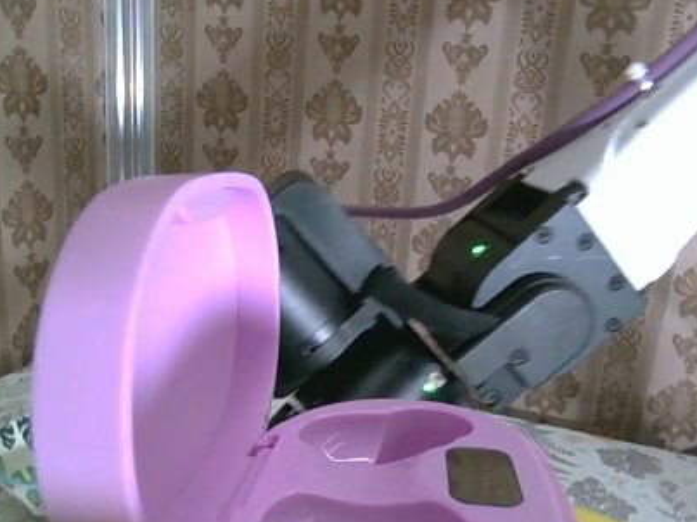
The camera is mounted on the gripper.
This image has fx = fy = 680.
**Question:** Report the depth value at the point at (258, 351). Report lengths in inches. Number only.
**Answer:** 4

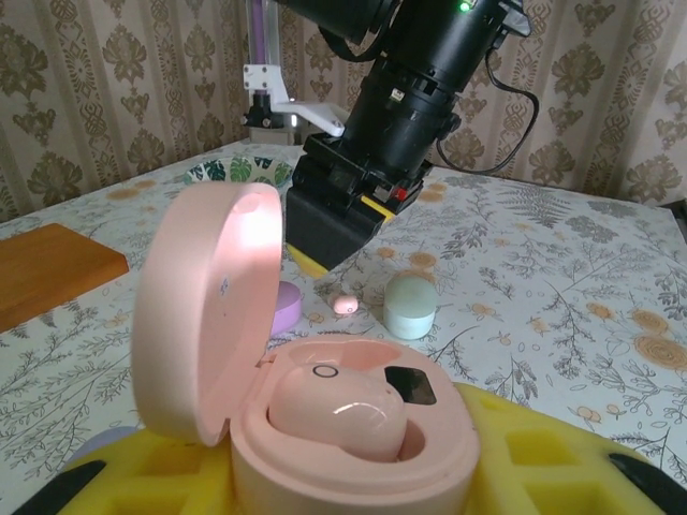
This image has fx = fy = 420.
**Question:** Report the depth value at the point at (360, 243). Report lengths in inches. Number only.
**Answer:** 10

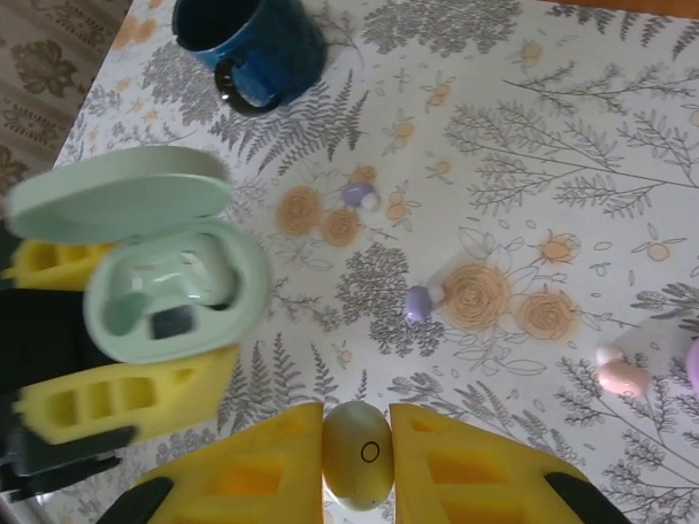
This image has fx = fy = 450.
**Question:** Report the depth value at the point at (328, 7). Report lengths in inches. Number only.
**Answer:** 15

